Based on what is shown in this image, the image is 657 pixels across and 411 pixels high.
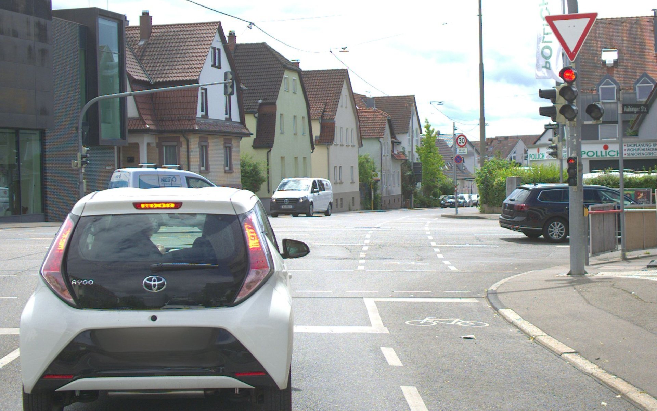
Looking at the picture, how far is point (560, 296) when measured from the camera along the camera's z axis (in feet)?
49.2

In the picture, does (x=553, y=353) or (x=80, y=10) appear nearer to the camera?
(x=553, y=353)

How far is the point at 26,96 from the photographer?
153 feet

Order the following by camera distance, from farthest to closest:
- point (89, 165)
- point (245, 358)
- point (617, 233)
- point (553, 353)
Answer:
1. point (89, 165)
2. point (617, 233)
3. point (553, 353)
4. point (245, 358)

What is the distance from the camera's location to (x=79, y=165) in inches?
2036

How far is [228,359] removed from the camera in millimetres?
6682

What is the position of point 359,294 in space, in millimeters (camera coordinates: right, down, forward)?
(453, 1272, 16223)

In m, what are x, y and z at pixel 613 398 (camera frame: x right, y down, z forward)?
(2.12, 1.44, 8.64)

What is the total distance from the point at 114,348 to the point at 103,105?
48.3 metres

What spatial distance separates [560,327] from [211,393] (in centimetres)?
627

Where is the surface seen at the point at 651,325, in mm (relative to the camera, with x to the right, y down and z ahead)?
(3306, 1256, 11919)

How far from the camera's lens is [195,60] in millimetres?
65398

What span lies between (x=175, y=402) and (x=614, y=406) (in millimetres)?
3234

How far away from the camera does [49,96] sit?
159ft

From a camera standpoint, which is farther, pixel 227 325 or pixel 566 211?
pixel 566 211

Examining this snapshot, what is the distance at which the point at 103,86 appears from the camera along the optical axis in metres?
53.6

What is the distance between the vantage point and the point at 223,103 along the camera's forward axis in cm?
6687

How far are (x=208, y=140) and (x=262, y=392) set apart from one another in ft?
193

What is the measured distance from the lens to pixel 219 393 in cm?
670

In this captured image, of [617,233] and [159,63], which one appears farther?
[159,63]

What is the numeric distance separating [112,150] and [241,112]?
1618cm

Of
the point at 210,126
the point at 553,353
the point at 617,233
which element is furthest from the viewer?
the point at 210,126

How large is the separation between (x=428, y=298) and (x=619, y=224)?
25.8ft
